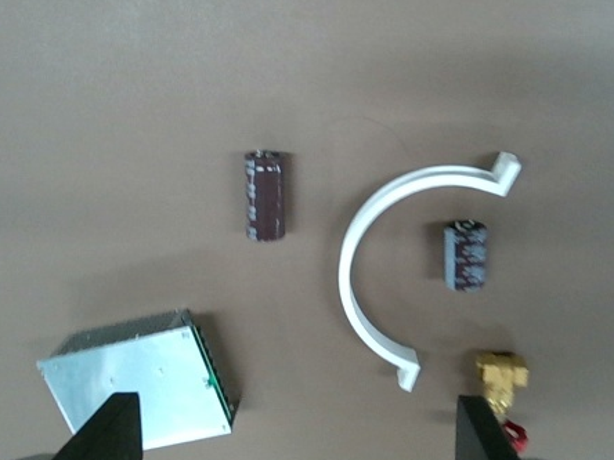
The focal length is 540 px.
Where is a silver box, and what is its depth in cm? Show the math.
Position in the image: (141, 380)
Opposite edges: (124, 320), (152, 447)
Apparent span = sqrt((152 - 124)^2 + (447 - 320)^2) = 130 px
Physical span: about 10.5 cm
Depth = focal length * physical span / apparent span = 540 * 10.5 / 130 = 43.6 cm
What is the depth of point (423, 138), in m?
0.387
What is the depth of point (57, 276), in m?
0.429
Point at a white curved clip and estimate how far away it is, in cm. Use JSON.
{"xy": [347, 281], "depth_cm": 40.0}
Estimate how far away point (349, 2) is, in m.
0.360
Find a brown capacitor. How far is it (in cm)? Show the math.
Position in the image: (267, 195)
Opposite edges: (265, 151), (265, 241)
Apparent span = 241 - 151 = 90 px
Physical span: about 6.4 cm
Depth = focal length * physical span / apparent span = 540 * 6.4 / 90 = 38.4 cm
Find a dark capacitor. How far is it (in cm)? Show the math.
Position in the image: (469, 254)
Opposite edges: (465, 221), (465, 290)
Apparent span = 290 - 221 = 69 px
Physical span: about 5.1 cm
Depth = focal length * physical span / apparent span = 540 * 5.1 / 69 = 39.9 cm
